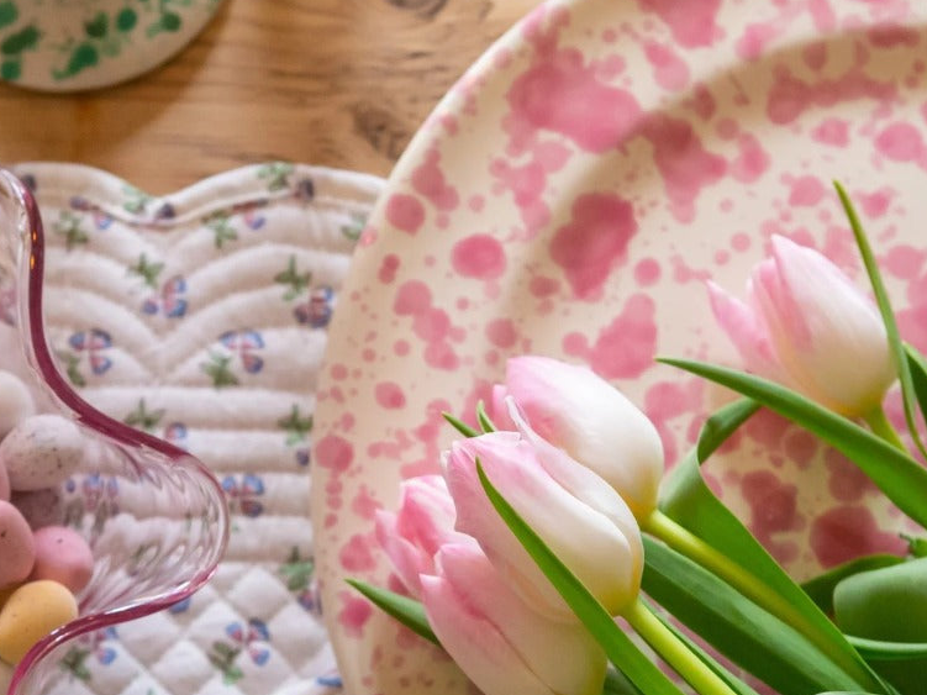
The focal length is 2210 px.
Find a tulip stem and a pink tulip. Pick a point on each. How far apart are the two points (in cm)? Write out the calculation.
Tulip stem: pixel (754, 593), depth ≈ 46.8 cm
Pink tulip: pixel (549, 516), depth ≈ 41.6 cm
Gap across the image ≈ 5.0 cm
Depth gap = 46.8 - 41.6 = 5.2 cm
Straight-line distance = √(gap across the image² + depth gap²) = √(5.0² + 5.2²) = 7.2 cm
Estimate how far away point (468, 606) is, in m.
0.43
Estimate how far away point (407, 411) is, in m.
0.52
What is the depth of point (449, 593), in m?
0.43
